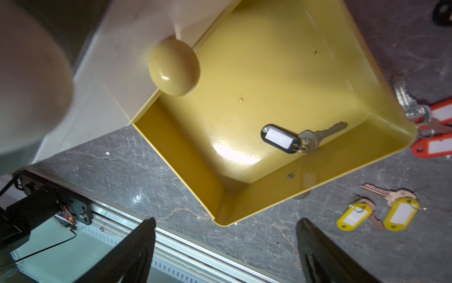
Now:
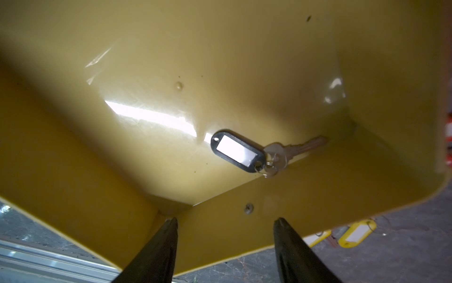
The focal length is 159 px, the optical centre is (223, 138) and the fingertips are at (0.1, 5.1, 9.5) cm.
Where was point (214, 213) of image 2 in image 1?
[265, 184]
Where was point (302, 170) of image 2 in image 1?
[329, 148]
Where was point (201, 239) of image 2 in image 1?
[258, 198]
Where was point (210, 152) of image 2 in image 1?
[261, 141]
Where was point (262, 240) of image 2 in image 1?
[299, 189]
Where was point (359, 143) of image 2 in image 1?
[371, 124]
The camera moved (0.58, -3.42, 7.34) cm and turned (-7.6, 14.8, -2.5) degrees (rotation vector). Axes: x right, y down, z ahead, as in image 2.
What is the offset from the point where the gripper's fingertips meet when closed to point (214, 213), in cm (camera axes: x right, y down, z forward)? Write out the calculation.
Same point in image 1: (265, 184)
Lens distortion: small
Without the rotation = (265, 184) rotated by (7.6, -14.8, 2.5) degrees = (221, 162)
Disparity in y = 162 - 213 = -51 px
Pixels from centre = 162 - 138 = 24 px
Depth = (focal length × move down - pixels from centre × move ahead) / disparity = (159 × (-3.42) - 24 × 7.34) / (-51) = (-543.78 - 176.16) / (-51) = -719.94 / (-51) = 14.1 cm
Right of the camera ≈ -0.8 cm
Down from the camera ≈ 6.2 cm
From the fingertips = (right, down, depth) - fingertips = (-0.8, 6.2, 14.1) - (0.1, 5.1, 9.5) = (-0.9, 1.1, 4.6) cm
Between the fingers? no
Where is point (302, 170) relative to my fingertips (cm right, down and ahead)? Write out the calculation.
Same point in image 1: (329, 148)
Lens distortion: small
Without the rotation = (329, 148) rotated by (7.6, -14.8, 2.5) degrees = (277, 130)
Disparity in y = 130 - 170 = -40 px
Pixels from centre = 130 - 138 = -8 px
Depth = (focal length × move down - pixels from centre × move ahead) / disparity = (159 × (-3.42) - (-8) × 7.34) / (-40) = (-543.78 - (-58.72)) / (-40) = -485.06 / (-40) = 12.1 cm
Right of the camera ≈ 6.1 cm
Down from the camera ≈ 2.3 cm
From the fingertips = (right, down, depth) - fingertips = (6.1, 2.3, 12.1) - (0.1, 5.1, 9.5) = (6.0, -2.8, 2.6) cm
Between the fingers? no
